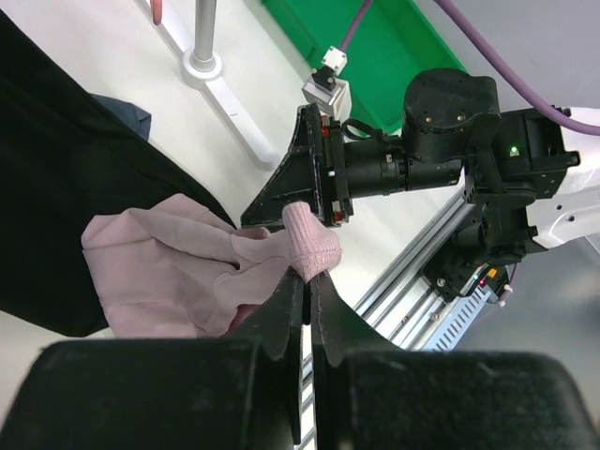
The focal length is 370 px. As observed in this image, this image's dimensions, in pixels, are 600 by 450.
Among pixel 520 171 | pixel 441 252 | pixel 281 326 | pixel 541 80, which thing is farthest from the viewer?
pixel 541 80

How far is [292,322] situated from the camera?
88 mm

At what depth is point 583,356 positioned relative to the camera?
629 millimetres

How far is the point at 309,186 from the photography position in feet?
1.071

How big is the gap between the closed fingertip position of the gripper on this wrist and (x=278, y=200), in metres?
0.190

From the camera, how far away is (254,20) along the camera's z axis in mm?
609

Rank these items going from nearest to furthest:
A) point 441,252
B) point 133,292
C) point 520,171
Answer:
point 520,171
point 133,292
point 441,252

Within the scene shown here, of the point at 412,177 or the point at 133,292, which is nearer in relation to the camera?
the point at 412,177

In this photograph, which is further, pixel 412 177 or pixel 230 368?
pixel 412 177

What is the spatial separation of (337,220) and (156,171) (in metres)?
0.243

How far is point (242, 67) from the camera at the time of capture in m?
0.573

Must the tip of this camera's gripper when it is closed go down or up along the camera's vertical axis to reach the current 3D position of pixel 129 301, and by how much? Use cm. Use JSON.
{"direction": "down", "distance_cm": 6.4}

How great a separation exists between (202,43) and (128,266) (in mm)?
301

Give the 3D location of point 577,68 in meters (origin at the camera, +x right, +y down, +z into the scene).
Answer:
(0.460, -0.265, 0.612)

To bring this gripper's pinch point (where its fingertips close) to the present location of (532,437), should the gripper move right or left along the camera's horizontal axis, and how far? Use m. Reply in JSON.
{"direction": "right", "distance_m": 0.017}

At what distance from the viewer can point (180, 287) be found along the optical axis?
414mm

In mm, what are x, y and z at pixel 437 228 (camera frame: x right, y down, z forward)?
(222, 4, 611)

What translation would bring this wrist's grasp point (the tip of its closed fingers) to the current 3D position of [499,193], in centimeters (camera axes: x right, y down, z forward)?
(17.0, -4.7, 17.0)

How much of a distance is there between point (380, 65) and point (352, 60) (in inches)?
2.20

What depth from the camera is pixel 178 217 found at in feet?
1.325

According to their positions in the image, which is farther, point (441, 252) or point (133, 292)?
point (441, 252)

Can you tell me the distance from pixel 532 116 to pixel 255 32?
0.458 metres

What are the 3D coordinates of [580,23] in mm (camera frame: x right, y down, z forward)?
(437, -319, 574)

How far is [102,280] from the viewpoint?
0.393 meters

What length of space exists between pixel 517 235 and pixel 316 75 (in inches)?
12.62

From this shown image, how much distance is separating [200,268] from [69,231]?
0.137m

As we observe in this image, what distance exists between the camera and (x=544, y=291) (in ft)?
2.106
